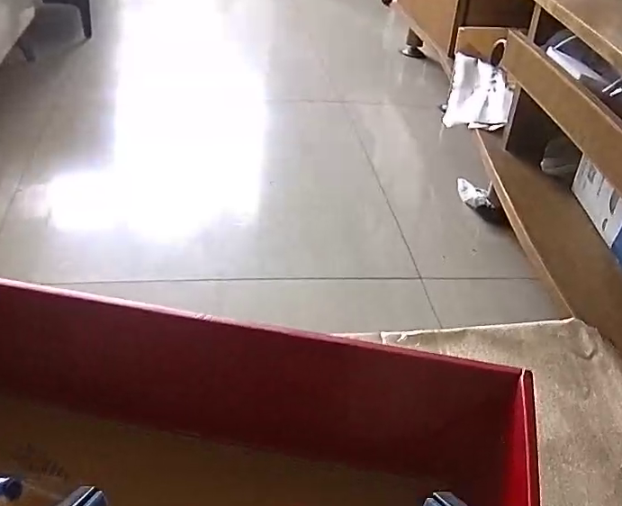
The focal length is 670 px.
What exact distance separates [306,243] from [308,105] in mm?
483

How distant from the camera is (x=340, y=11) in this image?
6.411ft

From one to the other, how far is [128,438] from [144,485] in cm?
2.8

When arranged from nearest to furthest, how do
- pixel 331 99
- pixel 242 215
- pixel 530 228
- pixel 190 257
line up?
pixel 530 228 → pixel 190 257 → pixel 242 215 → pixel 331 99

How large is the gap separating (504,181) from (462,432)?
2.130 feet

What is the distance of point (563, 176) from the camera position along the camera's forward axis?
0.888m

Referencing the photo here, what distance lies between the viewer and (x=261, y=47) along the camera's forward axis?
5.234ft

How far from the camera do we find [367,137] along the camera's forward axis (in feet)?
4.021

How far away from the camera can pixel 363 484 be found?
28.8 cm

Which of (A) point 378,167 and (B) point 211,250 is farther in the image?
(A) point 378,167

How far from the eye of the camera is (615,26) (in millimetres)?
665

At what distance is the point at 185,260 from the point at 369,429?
24.37 inches

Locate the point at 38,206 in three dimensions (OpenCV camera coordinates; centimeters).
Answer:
(-40.3, -7.7, 94.3)

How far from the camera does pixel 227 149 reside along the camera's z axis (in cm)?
112.9

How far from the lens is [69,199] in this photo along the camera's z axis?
3.165ft

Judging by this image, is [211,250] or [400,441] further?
[211,250]

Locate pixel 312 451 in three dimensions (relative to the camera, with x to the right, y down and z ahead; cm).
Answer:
(0.1, 9.0, 29.7)

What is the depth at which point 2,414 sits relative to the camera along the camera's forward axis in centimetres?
29.9

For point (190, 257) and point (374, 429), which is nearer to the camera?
point (374, 429)

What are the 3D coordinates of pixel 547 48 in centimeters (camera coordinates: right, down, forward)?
(30.3, -26.9, 80.0)

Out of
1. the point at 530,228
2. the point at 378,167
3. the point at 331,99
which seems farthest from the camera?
the point at 331,99

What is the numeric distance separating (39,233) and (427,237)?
0.553 meters

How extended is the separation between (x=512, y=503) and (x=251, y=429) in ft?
0.406
